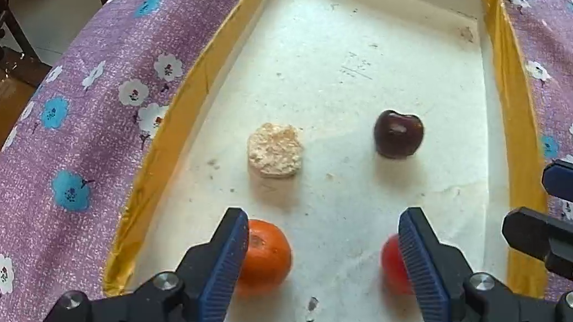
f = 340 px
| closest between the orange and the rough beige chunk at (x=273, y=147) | the orange |
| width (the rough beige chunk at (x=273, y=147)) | 2.9 centimeters |
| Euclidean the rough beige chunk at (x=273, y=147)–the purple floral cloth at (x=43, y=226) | 13.8 centimeters |
